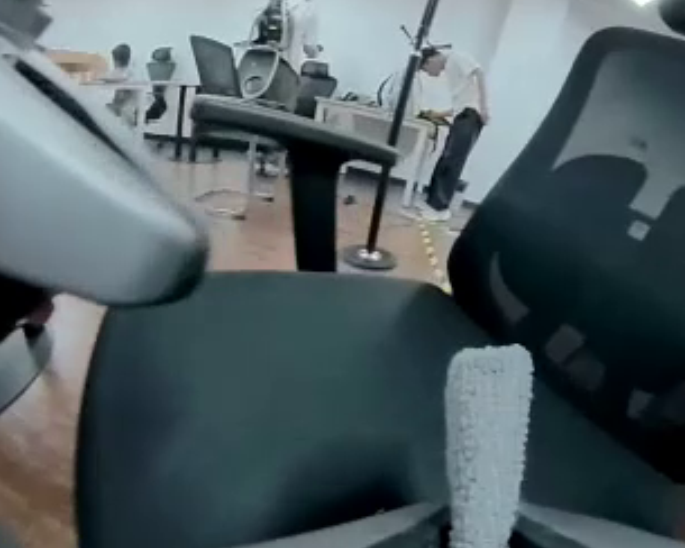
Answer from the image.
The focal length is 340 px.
(1) The cloth at (488, 430) — depth?
Solution: Maybe 0.077 m.
(2) Let me know the depth of the seat at (268, 371).
Solution: Roughly 0.282 m from the viewpoint.
(3) From the camera, how far is the point at (508, 468)?
Solution: 0.070 m or so.
(4) How much distance separates the camera from the point at (198, 290)?
Solution: 0.365 m, roughly.
(5) If I'm looking through this camera, how far away is the point at (216, 344)?
Solution: 0.300 m.
(6) Is the point at (358, 324) nearer to the point the photo was taken from than the point at (490, 479)? True or false?
Solution: False.
(7) The point at (221, 194) is it farther from camera than the point at (331, 378)? True or false?
Solution: True.
